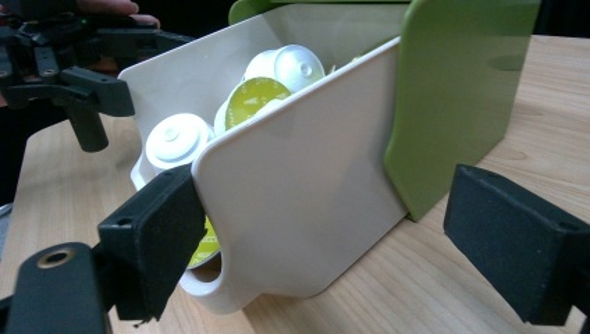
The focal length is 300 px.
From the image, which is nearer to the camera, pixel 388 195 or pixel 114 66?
pixel 388 195

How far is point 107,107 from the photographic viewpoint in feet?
0.62

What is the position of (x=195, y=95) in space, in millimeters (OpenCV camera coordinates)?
(-67, -49, 206)

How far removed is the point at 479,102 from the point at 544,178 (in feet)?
0.24

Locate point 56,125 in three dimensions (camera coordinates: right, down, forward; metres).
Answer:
(-0.387, -0.066, 0.487)

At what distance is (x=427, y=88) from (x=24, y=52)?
258mm

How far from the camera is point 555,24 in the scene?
154.6cm

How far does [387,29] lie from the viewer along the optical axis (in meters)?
0.17

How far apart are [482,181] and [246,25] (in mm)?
186

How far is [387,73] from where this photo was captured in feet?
0.40

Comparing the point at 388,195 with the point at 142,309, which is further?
the point at 388,195

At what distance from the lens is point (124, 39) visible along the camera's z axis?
23.9 cm

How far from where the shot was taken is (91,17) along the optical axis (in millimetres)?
248

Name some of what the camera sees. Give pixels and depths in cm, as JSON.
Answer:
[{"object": "white wall", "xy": [299, 202], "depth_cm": 11.1}, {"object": "green housing", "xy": [451, 89], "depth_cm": 15.2}]

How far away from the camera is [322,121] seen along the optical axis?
100mm

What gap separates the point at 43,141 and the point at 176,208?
0.51 metres

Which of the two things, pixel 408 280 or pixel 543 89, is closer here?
pixel 408 280

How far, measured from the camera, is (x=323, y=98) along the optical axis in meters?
0.10
